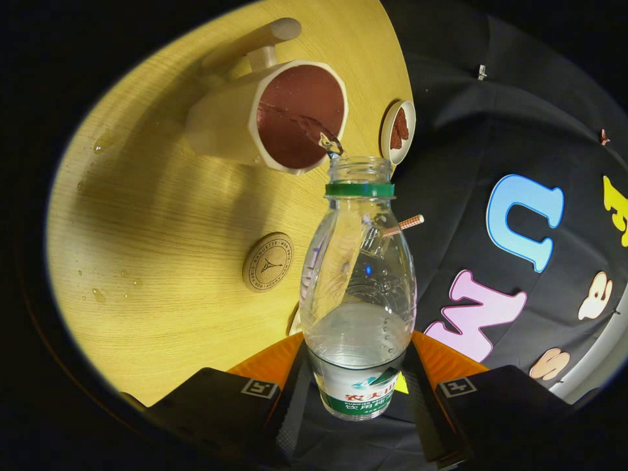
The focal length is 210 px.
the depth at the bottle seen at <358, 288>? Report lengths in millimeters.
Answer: Its depth is about 89 mm.
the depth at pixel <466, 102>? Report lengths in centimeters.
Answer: I'd estimate 54.2 cm.
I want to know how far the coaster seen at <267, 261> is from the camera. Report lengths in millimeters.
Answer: The camera is 279 mm from the coaster seen at <267, 261>.
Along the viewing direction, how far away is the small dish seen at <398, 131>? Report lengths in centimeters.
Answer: That's 48.7 cm.
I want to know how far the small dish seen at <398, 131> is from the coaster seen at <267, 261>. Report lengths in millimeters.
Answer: approx 505 mm
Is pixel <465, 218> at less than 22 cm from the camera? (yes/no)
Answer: No.
